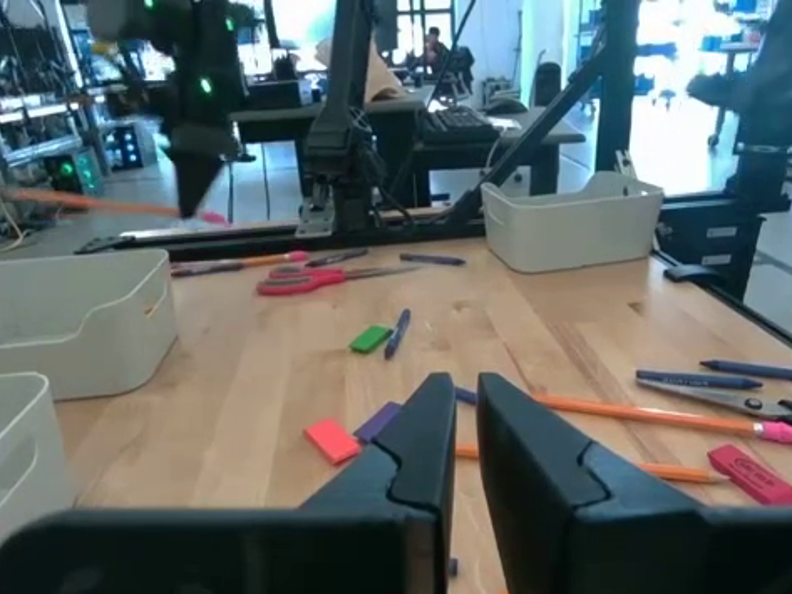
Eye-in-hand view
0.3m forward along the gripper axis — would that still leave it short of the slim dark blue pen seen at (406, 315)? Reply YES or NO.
YES
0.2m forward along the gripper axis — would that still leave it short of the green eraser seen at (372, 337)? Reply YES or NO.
YES
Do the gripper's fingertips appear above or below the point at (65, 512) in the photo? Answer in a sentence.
In the photo, the gripper's fingertips are above the point at (65, 512).
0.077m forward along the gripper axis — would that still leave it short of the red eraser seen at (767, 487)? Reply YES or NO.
YES
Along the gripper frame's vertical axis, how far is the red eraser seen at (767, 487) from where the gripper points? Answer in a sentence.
According to the wrist camera, the red eraser seen at (767, 487) sits relative to the claw's center line at 0.146m down.
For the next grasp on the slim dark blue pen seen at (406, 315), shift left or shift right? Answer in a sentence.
With respect to the fingers, the slim dark blue pen seen at (406, 315) is located on the left.
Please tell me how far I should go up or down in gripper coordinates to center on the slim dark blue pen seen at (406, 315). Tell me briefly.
Move 0.139m down.
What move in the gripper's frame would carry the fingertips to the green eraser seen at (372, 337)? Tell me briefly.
Go 0.051m to the left, 0.141m down and 0.362m forward.
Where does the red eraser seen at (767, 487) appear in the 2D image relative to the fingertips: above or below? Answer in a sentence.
The red eraser seen at (767, 487) appears below the fingertips in the 2D image.
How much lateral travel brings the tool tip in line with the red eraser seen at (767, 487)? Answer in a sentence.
To be in line with the red eraser seen at (767, 487), the fingertips should slide 0.189m to the right.
